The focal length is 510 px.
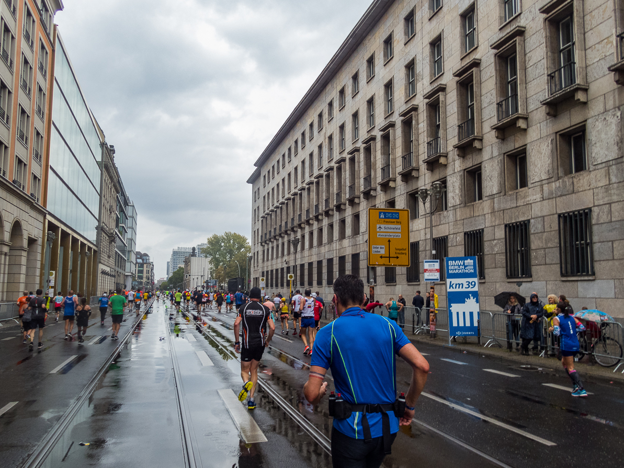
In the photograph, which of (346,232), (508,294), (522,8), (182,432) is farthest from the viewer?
(346,232)

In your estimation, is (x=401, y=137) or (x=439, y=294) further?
(x=401, y=137)

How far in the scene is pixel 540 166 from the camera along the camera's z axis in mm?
18885

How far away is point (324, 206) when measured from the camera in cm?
4219

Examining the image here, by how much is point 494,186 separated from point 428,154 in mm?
5747

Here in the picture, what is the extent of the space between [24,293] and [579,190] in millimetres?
26094

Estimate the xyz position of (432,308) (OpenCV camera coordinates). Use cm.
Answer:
(480, 296, 2042)

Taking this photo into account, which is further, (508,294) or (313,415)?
(508,294)

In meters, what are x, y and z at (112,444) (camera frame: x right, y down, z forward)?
(-2.30, 2.42, 5.90)

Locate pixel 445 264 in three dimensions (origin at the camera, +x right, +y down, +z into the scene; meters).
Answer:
(4.58, 1.06, 17.53)

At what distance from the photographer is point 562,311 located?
30.9 ft

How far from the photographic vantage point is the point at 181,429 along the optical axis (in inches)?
261

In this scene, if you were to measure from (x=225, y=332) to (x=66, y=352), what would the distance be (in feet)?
26.4

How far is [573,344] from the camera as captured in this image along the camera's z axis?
899 centimetres

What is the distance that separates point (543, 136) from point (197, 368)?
48.5 ft

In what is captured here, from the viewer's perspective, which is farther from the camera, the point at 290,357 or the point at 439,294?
the point at 439,294

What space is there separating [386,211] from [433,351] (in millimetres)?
8136

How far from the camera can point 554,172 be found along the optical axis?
716 inches

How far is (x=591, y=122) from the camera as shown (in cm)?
1684

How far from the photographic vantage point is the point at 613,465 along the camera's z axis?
5.26 meters

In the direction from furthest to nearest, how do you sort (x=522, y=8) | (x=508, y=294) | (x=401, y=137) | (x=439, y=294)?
(x=401, y=137), (x=439, y=294), (x=522, y=8), (x=508, y=294)

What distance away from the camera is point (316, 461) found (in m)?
5.30

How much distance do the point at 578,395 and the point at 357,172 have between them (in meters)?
27.7
